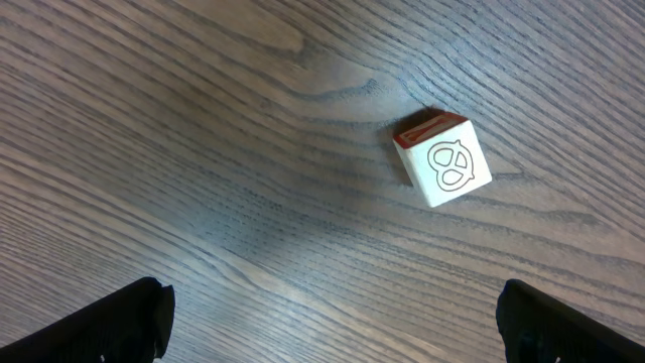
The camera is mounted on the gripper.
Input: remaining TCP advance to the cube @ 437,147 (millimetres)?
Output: Approx. 60 millimeters.
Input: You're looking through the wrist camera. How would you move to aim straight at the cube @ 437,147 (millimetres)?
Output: Right: 49 millimeters, up: 25 millimeters.
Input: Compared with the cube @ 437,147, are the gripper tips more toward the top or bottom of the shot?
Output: Bottom.
